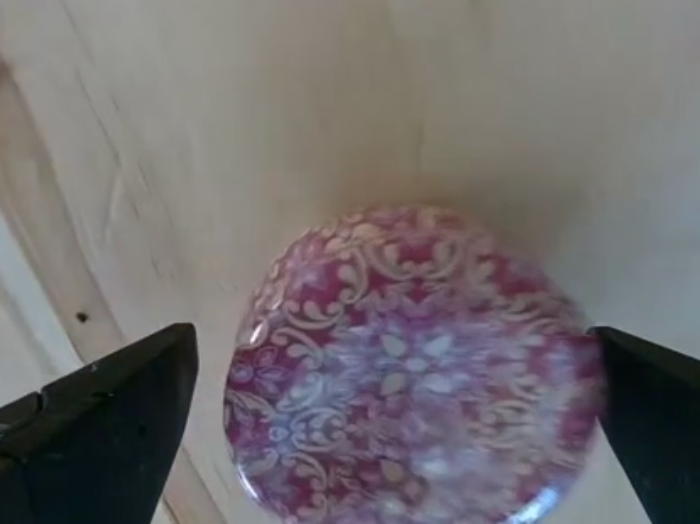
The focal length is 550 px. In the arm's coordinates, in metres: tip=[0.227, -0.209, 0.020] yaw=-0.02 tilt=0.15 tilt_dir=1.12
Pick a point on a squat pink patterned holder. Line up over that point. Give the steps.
Squat pink patterned holder: pixel (415, 387)
Going straight down, the gripper lands at: (392, 361)
Offset right in the picture ≈ -0.001 m
Offset up in the picture ≈ 0.006 m (measured parallel to the ground, though from here the point appears below the landing spot)
Picture right, in the arm's axes = (cos(yaw), sin(yaw)) = (cos(-0.02), sin(-0.02)) = (1.000, -0.020)
Picture up, in the arm's axes = (-sin(yaw), cos(yaw)) = (0.020, 1.000)
Move = offset right * picture right + offset up * picture up = -0.001 * (1.000, -0.020) + 0.006 * (0.020, 1.000) = (-0.001, 0.006) m
New position = tip + move = (0.227, -0.209) + (-0.001, 0.006) = (0.226, -0.203) m
Length of the move = sqrt((-0.001)^2 + 0.006^2) = 0.006 m
Lined up before the move (within 0.02 m)? 0.006 < 0.02, so yes
